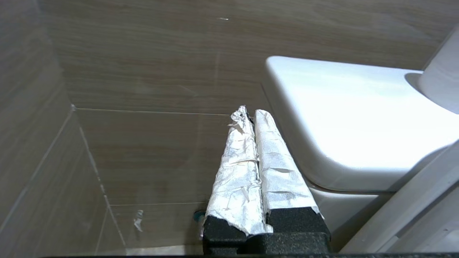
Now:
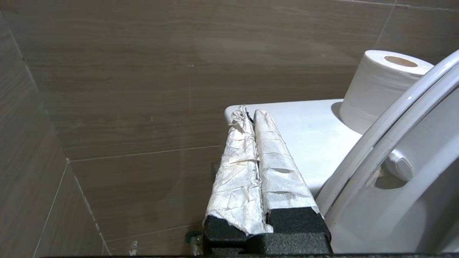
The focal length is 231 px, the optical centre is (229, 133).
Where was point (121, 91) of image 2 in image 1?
[138, 26]
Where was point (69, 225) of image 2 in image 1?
[68, 180]
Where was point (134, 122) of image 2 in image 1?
[151, 70]
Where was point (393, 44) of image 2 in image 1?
out of view
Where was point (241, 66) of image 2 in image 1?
[290, 15]
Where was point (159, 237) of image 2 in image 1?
[167, 210]
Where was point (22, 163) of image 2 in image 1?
[8, 93]
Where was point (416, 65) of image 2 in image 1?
out of view
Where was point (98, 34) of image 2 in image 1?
out of view
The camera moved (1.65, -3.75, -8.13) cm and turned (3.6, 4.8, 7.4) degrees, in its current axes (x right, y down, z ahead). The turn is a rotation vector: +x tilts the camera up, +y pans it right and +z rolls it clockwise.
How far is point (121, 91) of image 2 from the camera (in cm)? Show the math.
Same point in image 1: (138, 26)
Lens distortion: small
Without the rotation = (138, 26) rotated by (-3.6, -4.8, -7.4) degrees = (105, 53)
Disparity in y = 53 - 91 = -38 px
Pixels from centre = 53 - 133 = -80 px
Depth = (focal length × move down - pixels from centre × move ahead) / disparity = (231 × (-3.75) - (-80) × (-8.13)) / (-38) = (-866.25 - 650.4) / (-38) = -1516.65 / (-38) = 39.9 cm
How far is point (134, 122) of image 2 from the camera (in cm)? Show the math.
Same point in image 1: (151, 70)
Lens distortion: small
Without the rotation = (151, 70) rotated by (-3.6, -4.8, -7.4) degrees = (123, 95)
Disparity in y = 95 - 122 = -27 px
Pixels from centre = 95 - 133 = -38 px
Depth = (focal length × move down - pixels from centre × move ahead) / disparity = (231 × (-3.75) - (-38) × (-8.13)) / (-27) = (-866.25 - 308.94) / (-27) = -1175.19 / (-27) = 43.5 cm
